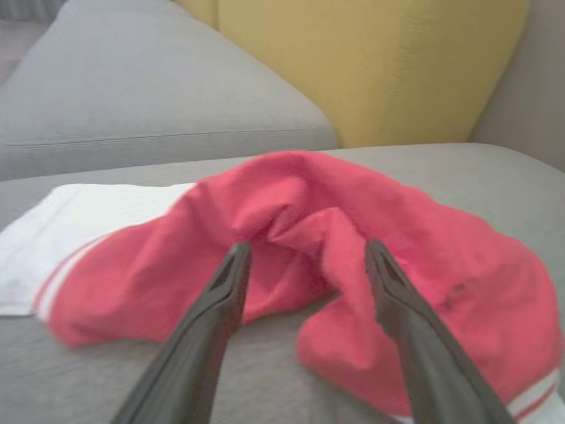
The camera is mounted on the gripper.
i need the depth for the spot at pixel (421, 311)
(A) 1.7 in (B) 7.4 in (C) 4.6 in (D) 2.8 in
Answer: (D) 2.8 in
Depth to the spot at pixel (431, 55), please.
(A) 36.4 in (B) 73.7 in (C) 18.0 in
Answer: (C) 18.0 in
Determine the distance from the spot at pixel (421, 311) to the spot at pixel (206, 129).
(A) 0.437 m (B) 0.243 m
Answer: (A) 0.437 m
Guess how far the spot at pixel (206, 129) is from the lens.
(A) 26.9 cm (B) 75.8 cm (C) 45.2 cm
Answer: (C) 45.2 cm
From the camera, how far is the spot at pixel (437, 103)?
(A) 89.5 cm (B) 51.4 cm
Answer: (B) 51.4 cm
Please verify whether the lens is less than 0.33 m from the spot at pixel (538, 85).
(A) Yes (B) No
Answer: (B) No
